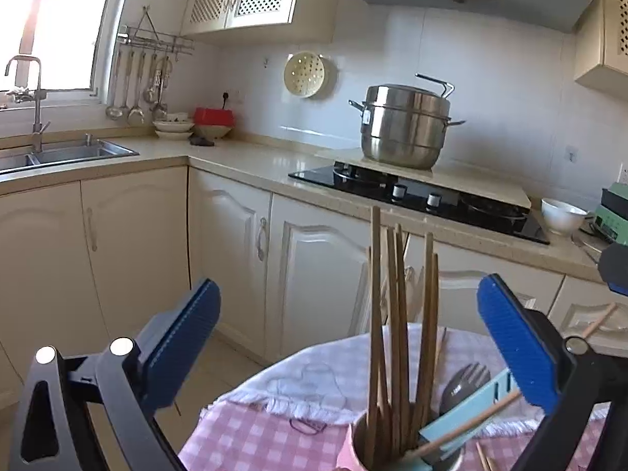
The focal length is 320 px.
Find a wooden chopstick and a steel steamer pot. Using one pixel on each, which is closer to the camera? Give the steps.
Wooden chopstick: pixel (485, 415), depth ≈ 14.9 cm
Steel steamer pot: pixel (405, 121), depth ≈ 91.8 cm
Depths: 14.9 < 91.8
Closer: wooden chopstick
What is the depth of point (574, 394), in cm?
4.7
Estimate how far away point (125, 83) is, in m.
1.161
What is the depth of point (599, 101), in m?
0.912
